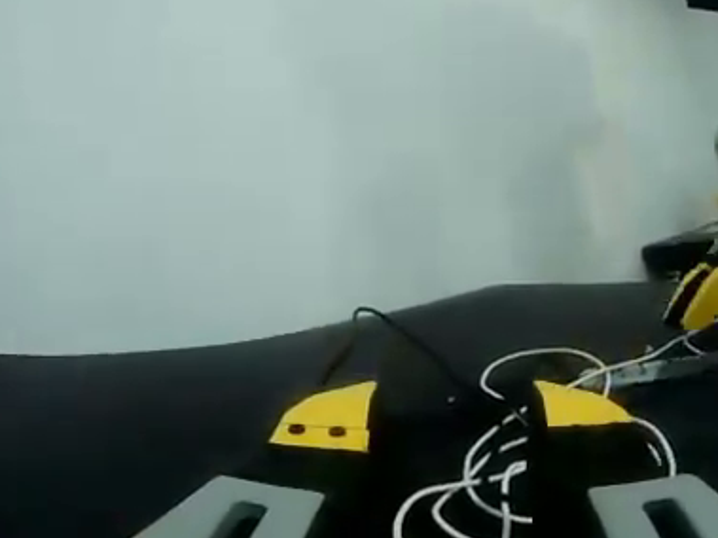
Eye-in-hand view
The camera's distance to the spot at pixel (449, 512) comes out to sixteen centimetres.
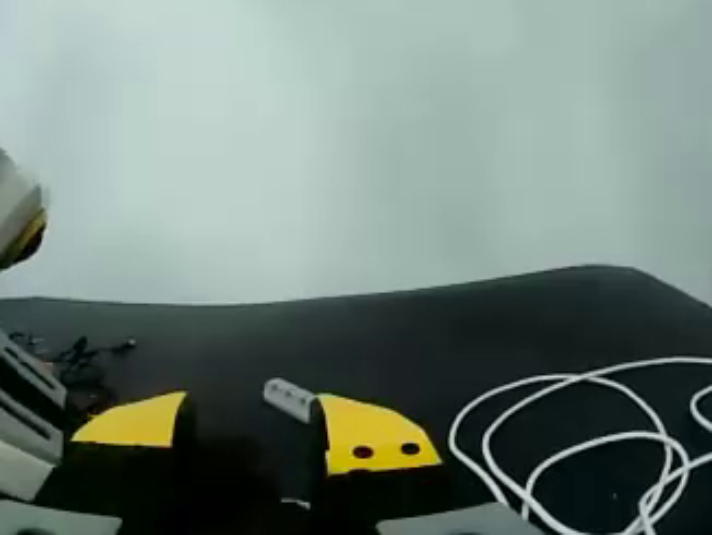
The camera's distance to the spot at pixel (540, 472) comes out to eighteen centimetres.
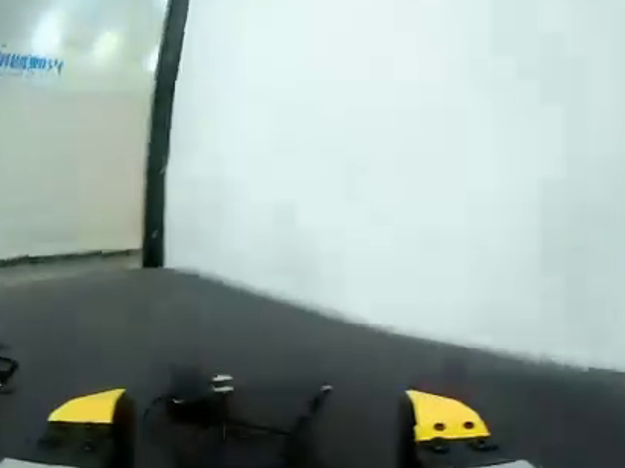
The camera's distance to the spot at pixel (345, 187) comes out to fifty-six centimetres.
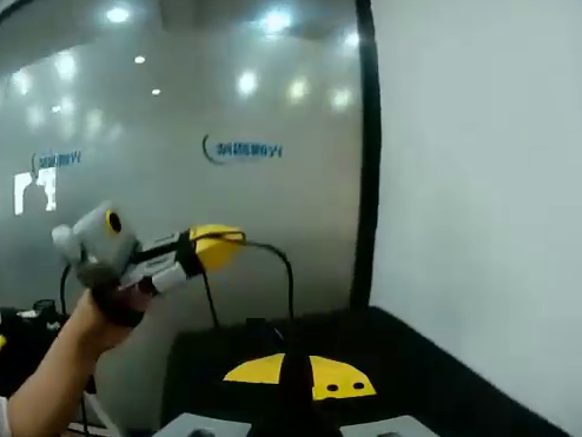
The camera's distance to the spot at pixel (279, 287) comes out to eighty-four centimetres.
